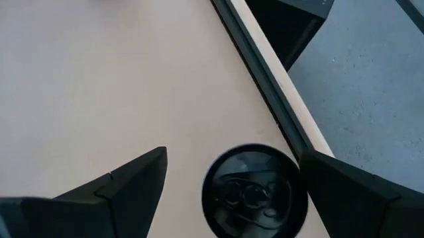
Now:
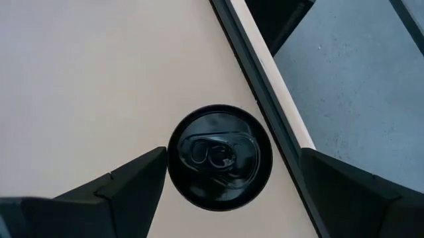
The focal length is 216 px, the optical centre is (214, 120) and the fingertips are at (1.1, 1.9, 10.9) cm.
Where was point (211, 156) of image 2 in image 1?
[245, 196]
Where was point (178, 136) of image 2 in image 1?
[211, 177]
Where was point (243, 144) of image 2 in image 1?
[275, 183]
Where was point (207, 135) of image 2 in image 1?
[239, 175]
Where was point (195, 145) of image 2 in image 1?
[228, 185]
